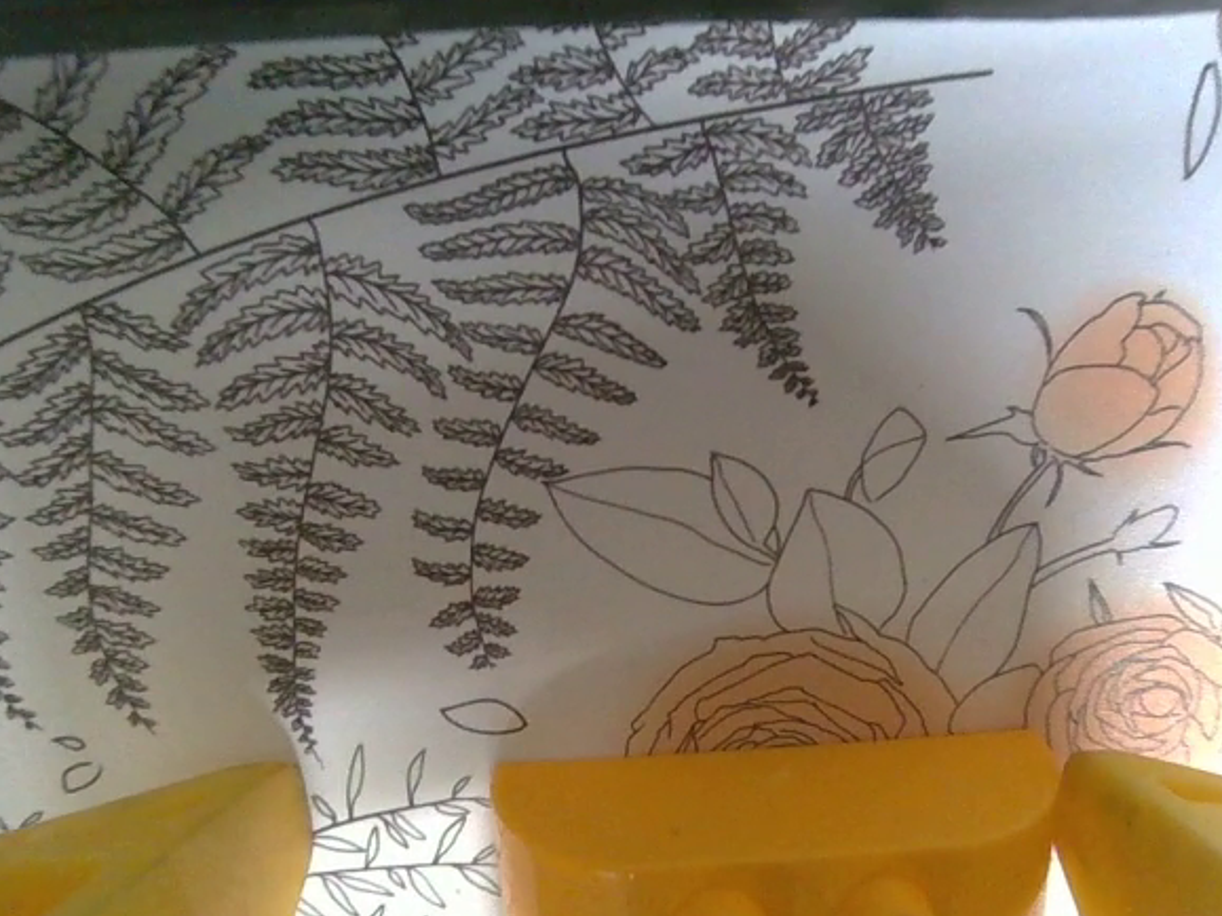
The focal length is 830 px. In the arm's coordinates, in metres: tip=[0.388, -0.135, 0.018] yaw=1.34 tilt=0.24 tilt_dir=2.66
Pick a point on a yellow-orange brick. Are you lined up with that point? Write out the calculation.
Yellow-orange brick: at (796, 851)
Where the gripper would land: (681, 794)
Offset right in the picture: about 0.010 m
Offset up in the picture: about 0.005 m (measured parallel to the ground, though from here the point appears below the landing spot)
Picture right, in the arm's axes = (cos(yaw), sin(yaw)) = (cos(1.34), sin(1.34)) = (0.229, 0.973)
Picture up, in the arm's axes = (-sin(yaw), cos(yaw)) = (-0.973, 0.229)
Move = offset right * picture right + offset up * picture up = 0.010 * (0.229, 0.973) + 0.005 * (-0.973, 0.229) = (-0.003, 0.011) m
Target = tip + move = (0.388, -0.135) + (-0.003, 0.011) = (0.385, -0.124) m
Distance to move = sqrt((-0.003)^2 + 0.011^2) = 0.011 m
Lined up (within 0.02 m)? 0.011 < 0.02, so yes
